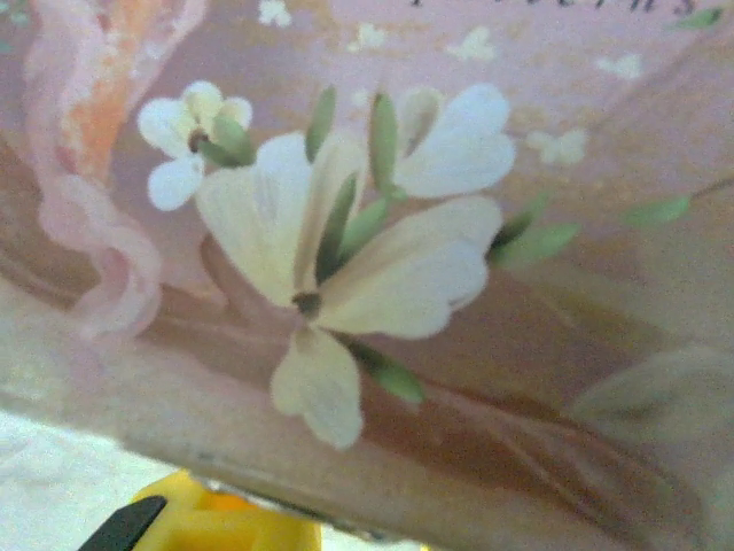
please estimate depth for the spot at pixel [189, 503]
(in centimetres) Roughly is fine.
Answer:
Close to 6 centimetres.
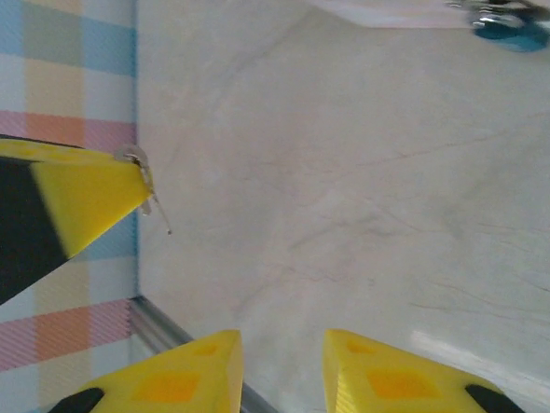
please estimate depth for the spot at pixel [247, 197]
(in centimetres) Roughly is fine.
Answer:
Close to 39 centimetres.
